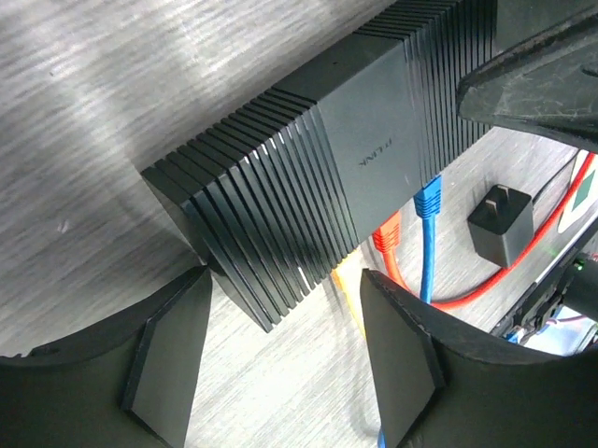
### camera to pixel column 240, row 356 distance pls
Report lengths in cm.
18.5

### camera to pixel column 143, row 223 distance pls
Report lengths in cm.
12.8

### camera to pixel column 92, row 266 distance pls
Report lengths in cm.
12.3

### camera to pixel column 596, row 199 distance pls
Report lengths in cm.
45.2

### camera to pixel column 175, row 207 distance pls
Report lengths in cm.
11.0

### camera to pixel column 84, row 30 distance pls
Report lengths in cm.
9.7

